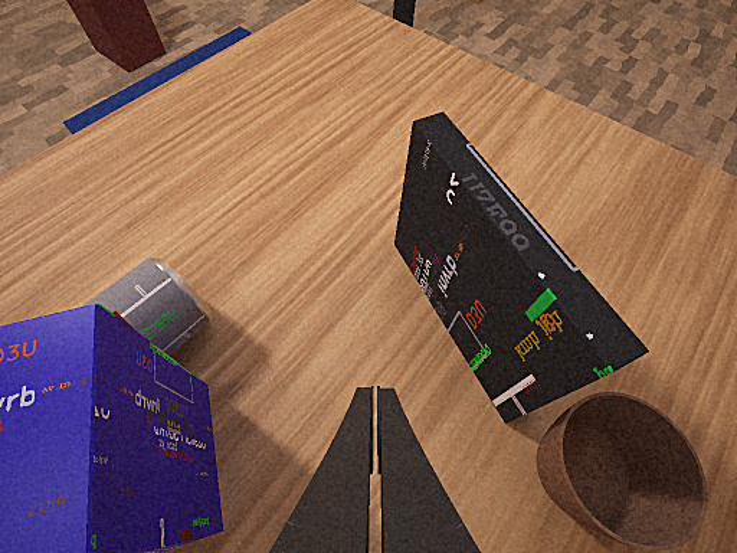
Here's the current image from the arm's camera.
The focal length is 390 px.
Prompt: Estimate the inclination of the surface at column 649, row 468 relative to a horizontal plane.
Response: 78 degrees

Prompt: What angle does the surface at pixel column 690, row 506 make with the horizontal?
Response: 85 degrees

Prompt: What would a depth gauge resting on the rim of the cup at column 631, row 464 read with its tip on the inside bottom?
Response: 0.043 m

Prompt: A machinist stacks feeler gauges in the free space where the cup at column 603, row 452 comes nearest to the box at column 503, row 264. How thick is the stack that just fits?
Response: 0.007 m

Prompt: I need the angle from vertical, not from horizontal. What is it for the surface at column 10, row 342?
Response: 90 degrees

